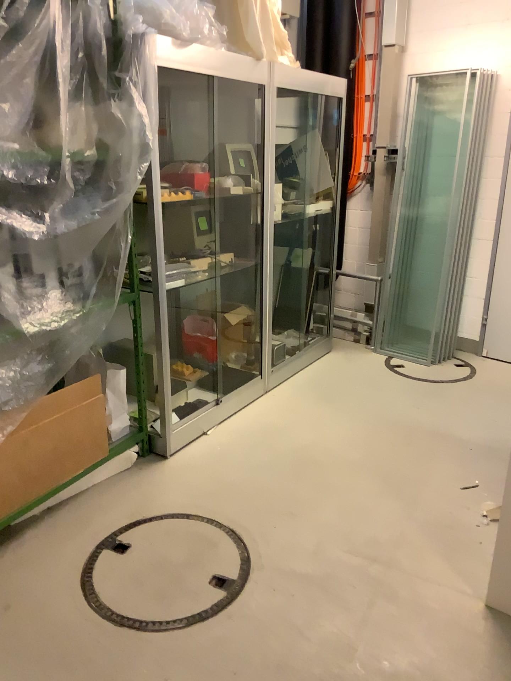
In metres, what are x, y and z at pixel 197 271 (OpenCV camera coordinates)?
(-0.32, -0.34, 3.12)

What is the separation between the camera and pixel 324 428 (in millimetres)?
3301

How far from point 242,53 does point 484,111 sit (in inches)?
74.0

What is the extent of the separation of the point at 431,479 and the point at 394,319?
231 centimetres

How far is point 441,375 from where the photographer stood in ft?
13.2

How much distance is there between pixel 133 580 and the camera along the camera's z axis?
2121 millimetres

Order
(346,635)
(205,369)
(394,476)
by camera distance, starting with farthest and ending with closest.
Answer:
(205,369)
(394,476)
(346,635)

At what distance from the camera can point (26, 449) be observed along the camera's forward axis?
7.60ft

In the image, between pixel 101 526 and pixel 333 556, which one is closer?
pixel 333 556

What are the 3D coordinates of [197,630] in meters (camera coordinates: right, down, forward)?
(-0.19, 1.01, 1.91)

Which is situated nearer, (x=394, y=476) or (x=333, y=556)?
(x=333, y=556)

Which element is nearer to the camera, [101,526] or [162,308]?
[101,526]

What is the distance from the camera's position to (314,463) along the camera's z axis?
2.93 m

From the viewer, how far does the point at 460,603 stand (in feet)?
6.59

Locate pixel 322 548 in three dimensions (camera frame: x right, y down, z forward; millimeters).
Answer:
(275, 875, 2299)

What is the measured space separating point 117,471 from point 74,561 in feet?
2.04

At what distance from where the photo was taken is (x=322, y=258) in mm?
4652

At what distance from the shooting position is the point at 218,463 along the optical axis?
2945mm

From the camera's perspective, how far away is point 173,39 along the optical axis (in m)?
2.59

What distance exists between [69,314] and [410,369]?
8.57 ft

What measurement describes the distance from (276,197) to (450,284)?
1653 mm

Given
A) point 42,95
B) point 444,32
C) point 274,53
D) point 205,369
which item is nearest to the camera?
point 42,95

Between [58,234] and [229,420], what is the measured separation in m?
1.62
